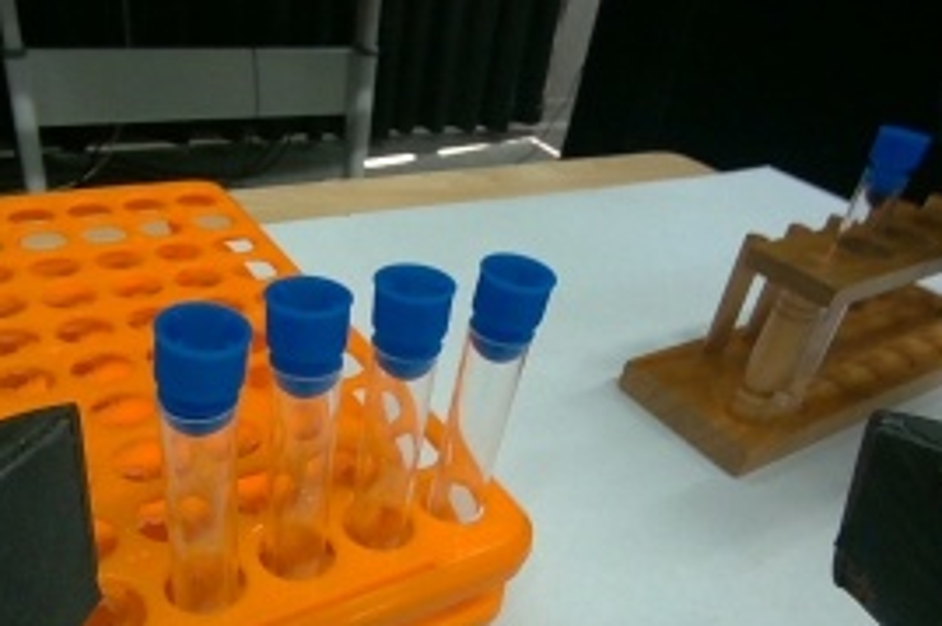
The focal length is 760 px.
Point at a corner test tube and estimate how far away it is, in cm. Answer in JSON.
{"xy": [520, 281], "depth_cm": 15.9}
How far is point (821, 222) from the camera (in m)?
0.55
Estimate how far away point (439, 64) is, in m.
2.36
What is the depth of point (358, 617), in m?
0.17
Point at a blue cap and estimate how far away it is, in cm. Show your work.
Position in the image: (414, 288)
Endpoints: (405, 379), (417, 264)
Span in pixels = √((417 − 405)² + (379 − 264)²) = 116 px
Actual span ≈ 2.3 cm
Depth = focal length × actual span / span in pixels = 760 × 2.3 / 116 = 15.1 cm
